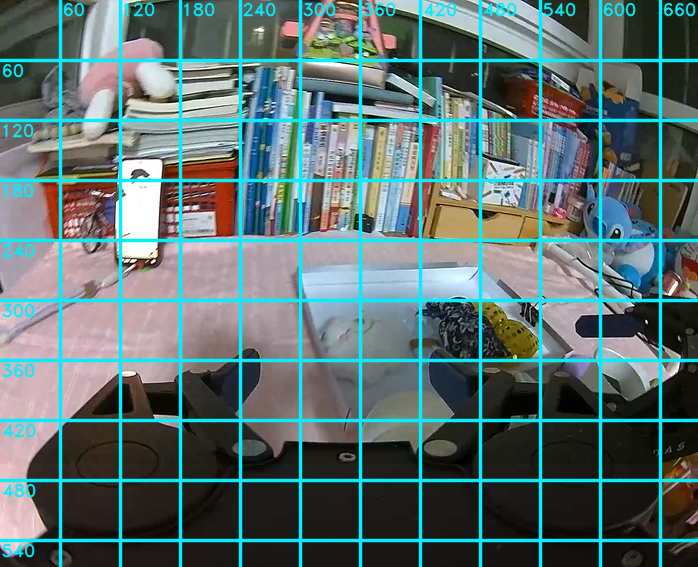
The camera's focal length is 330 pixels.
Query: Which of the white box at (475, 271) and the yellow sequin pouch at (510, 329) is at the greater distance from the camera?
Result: the white box
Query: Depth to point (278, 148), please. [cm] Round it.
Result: Somewhere near 50 cm.
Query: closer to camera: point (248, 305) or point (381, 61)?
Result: That would be point (248, 305).
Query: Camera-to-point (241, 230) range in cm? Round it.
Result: It's 55 cm away.
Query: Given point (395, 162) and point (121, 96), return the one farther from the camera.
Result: Looks like point (395, 162).
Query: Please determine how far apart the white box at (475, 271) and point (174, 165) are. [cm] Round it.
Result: 50 cm
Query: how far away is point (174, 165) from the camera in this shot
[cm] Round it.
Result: 43 cm or so.
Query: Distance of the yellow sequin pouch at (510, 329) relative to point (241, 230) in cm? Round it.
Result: roughly 45 cm
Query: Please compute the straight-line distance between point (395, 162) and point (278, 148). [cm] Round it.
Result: Estimated: 23 cm.
